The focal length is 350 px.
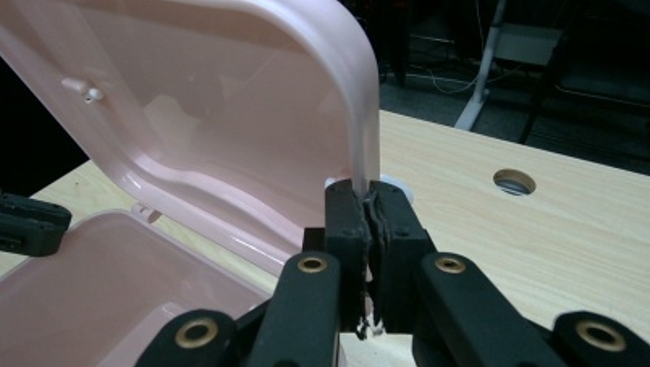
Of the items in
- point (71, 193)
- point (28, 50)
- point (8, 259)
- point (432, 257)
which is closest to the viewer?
point (432, 257)

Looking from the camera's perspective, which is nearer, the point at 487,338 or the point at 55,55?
the point at 487,338

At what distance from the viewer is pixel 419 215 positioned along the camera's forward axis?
40.6 centimetres

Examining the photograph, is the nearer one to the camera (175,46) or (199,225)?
(175,46)

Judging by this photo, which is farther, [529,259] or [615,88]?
[615,88]

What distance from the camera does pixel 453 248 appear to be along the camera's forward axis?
371 millimetres

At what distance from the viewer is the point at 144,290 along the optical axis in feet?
1.030

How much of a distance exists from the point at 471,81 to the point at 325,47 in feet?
6.700

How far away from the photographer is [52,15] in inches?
7.52

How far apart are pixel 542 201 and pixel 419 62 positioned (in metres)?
1.860

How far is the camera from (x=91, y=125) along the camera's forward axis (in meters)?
0.236

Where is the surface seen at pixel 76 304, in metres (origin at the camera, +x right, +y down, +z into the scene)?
(-0.187, 0.091, 0.265)

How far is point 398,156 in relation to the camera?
488mm

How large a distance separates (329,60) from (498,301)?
0.206 ft

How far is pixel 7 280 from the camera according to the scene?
0.728 ft

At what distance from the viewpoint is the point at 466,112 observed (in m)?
1.634

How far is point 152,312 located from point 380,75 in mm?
1873

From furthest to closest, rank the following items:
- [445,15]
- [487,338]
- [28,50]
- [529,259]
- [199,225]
[445,15] → [529,259] → [199,225] → [28,50] → [487,338]

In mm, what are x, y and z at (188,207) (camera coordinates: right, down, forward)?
(-99, 18, 257)

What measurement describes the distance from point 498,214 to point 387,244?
373 mm

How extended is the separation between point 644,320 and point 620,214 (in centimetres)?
13.5

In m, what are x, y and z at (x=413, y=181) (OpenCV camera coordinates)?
(0.113, -0.002, 0.449)

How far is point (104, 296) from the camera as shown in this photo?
0.929ft
